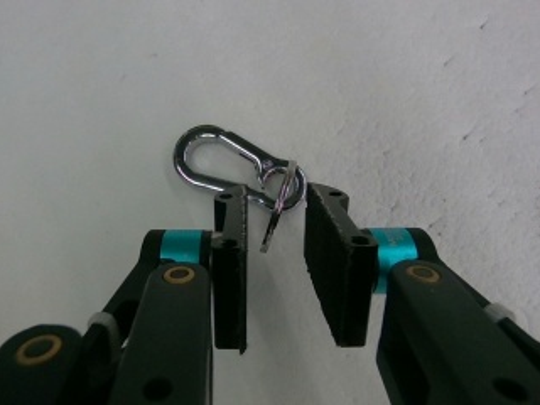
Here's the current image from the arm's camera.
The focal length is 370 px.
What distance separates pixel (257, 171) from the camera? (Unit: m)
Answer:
Roughly 0.131 meters
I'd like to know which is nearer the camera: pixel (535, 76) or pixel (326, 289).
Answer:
Pixel (326, 289)
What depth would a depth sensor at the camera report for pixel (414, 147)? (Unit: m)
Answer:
Roughly 0.133 meters
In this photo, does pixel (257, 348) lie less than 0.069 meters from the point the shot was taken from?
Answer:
No
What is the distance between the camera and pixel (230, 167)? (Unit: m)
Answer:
Roughly 0.133 meters
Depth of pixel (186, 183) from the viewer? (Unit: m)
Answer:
Roughly 0.129 meters
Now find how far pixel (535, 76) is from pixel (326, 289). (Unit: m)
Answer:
Roughly 0.112 meters
